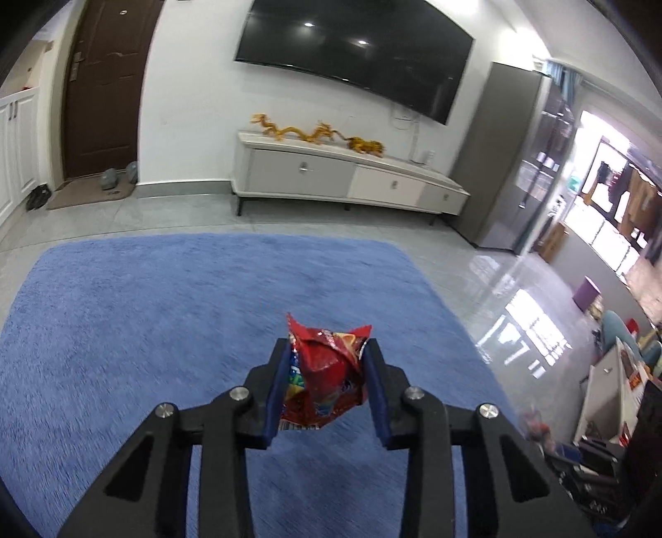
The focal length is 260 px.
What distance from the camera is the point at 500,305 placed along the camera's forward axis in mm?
1373

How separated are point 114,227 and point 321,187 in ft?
3.793

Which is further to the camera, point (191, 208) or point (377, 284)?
point (191, 208)

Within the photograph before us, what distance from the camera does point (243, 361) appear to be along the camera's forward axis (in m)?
0.197

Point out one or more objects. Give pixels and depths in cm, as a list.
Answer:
- blue rug [165,315]: 20.4 cm
- red snack bag [327,368]: 10.2 cm

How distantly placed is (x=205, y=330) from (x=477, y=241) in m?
2.230

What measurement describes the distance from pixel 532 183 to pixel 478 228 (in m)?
0.774

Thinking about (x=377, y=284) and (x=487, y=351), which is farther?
(x=487, y=351)

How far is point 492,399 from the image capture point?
0.223 meters

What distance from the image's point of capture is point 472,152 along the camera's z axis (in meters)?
1.777

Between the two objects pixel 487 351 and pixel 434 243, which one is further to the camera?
pixel 434 243

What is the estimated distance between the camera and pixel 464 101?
152.8 centimetres

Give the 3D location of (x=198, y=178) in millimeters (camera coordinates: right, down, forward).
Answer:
(-763, -596, 1284)

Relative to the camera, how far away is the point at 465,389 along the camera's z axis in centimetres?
22.8

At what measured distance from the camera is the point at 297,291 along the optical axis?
277 mm

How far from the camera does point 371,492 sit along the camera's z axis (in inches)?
5.38

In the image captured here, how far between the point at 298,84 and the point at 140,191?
3.647 ft

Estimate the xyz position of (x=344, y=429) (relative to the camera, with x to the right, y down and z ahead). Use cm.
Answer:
(1.3, 11.8, 17.5)
